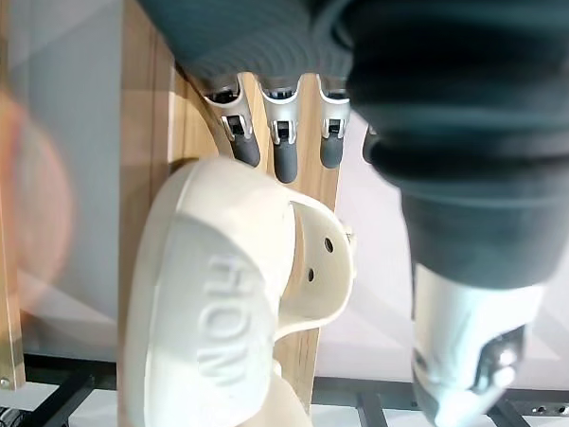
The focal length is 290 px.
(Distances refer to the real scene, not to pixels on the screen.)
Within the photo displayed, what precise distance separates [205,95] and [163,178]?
0.093ft

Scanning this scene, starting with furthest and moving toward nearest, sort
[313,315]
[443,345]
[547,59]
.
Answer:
[313,315] > [443,345] > [547,59]

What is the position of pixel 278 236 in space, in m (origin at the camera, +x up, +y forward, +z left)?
(-0.007, 0.088, 0.002)

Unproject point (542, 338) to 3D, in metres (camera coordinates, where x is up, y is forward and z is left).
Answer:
(-0.169, 0.363, -0.349)

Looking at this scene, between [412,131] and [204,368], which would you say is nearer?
[412,131]

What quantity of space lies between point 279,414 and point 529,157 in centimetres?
18.8

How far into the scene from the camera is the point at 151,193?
8.9 centimetres

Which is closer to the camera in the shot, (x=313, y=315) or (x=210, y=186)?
(x=210, y=186)

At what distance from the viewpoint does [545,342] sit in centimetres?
36.5

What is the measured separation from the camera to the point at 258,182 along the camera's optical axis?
0.087m

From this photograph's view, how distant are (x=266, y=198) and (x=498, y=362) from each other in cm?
6.9

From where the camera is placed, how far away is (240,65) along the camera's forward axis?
6.4 cm

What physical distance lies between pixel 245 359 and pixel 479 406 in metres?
0.061

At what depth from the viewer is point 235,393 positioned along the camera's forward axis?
7.5 centimetres

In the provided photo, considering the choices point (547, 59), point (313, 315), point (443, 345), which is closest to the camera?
point (547, 59)

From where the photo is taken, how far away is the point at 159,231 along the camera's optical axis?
0.218 ft

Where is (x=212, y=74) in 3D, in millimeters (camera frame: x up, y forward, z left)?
(33, 68, 17)

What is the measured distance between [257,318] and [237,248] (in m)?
0.020

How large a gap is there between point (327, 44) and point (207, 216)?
44 mm

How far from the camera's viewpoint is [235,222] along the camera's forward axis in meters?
0.073

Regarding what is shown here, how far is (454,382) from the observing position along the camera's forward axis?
62 mm

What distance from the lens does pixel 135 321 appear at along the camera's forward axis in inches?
2.61
